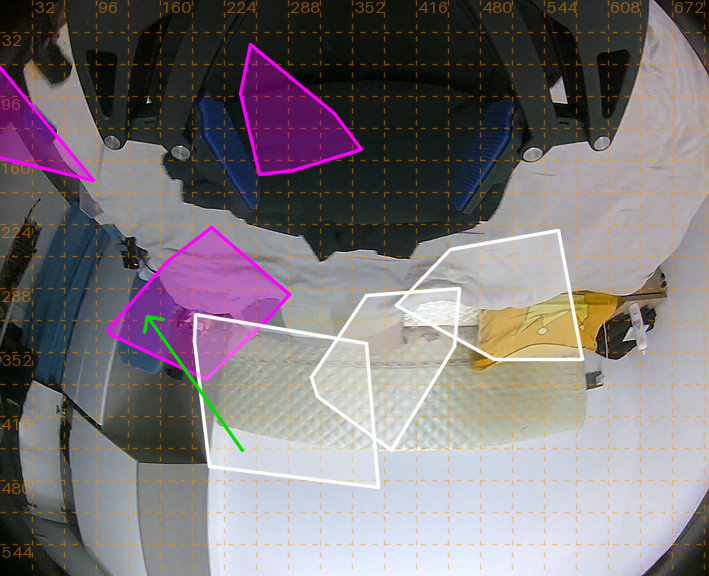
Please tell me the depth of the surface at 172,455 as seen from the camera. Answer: The depth is 33.6 inches.
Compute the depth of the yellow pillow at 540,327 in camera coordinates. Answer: The depth is 32.5 inches.
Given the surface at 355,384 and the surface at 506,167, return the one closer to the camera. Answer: The surface at 506,167 is closer.
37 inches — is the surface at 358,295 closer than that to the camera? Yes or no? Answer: yes
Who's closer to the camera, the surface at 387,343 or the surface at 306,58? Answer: The surface at 306,58 is nearer the lens.
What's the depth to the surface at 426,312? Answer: Around 38.1 inches.
